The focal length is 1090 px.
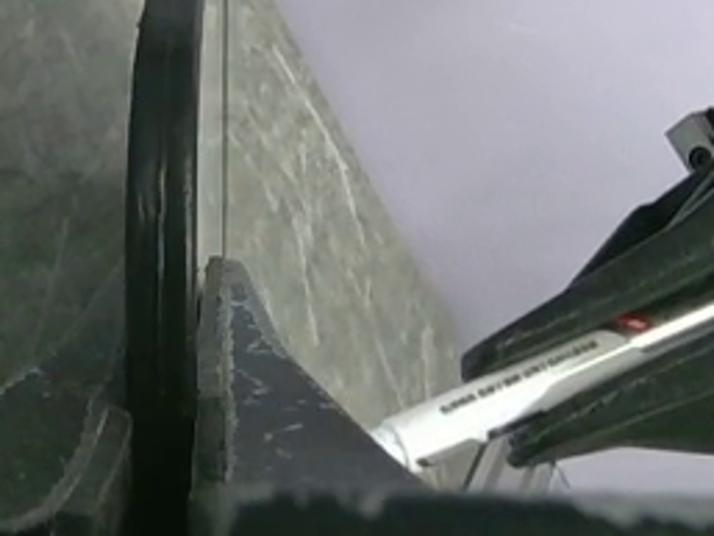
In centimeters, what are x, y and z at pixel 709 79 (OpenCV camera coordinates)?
(23.2, -12.6, 74.0)

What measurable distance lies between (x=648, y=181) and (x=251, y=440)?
0.719 m

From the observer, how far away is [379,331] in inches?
27.77

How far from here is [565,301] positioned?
19.1 cm

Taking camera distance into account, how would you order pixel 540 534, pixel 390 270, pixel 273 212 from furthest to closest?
pixel 390 270, pixel 273 212, pixel 540 534

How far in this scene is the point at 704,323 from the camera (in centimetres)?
19.3

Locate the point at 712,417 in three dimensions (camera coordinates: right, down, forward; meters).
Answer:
(0.067, 0.028, 0.218)

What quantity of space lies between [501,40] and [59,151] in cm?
38.5

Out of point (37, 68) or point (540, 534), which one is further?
point (37, 68)

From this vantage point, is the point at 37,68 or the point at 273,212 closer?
the point at 37,68

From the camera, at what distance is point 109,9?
0.571 meters

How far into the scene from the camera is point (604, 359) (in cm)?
19.0

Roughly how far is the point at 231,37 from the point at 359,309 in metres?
0.192

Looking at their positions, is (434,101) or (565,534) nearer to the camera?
(565,534)

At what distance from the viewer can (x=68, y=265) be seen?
46.2 centimetres

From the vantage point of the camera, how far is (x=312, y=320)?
63.6cm

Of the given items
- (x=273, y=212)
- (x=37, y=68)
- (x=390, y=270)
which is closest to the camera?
(x=37, y=68)

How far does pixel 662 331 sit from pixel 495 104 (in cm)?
60.9

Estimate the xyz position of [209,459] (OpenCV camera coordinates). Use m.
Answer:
(-0.011, 0.014, 0.082)

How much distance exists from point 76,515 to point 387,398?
24.43 inches

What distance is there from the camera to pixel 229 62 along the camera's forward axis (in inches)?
26.42

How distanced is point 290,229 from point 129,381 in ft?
1.836

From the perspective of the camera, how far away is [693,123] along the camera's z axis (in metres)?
0.248
